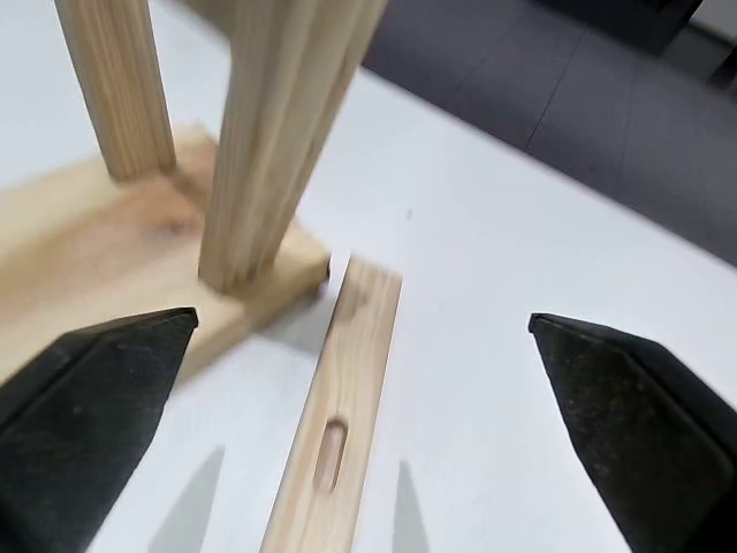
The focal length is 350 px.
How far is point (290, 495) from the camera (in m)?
0.141
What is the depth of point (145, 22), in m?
0.149
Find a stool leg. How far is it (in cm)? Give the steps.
Location: (108, 33)
Edge pixels: (83, 92), (157, 72)
Span in the image = sqrt((157 - 83)^2 + (92 - 72)^2) = 77 px
Physical span: about 3.3 cm
Depth = focal length * physical span / span in the image = 350 * 3.3 / 77 = 15.0 cm
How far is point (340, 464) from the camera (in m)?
0.154
